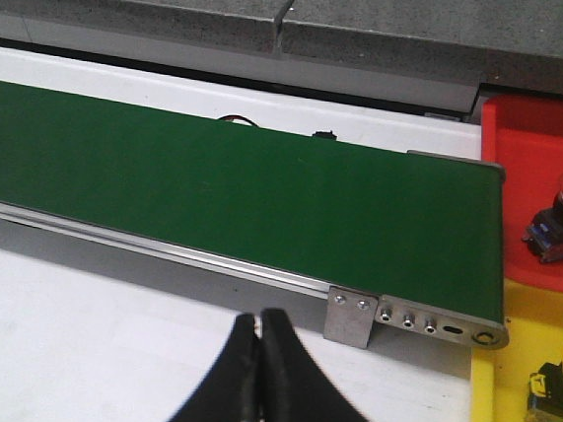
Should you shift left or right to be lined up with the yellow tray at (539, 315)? Right for the yellow tray at (539, 315).
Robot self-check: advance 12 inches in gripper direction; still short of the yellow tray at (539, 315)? no
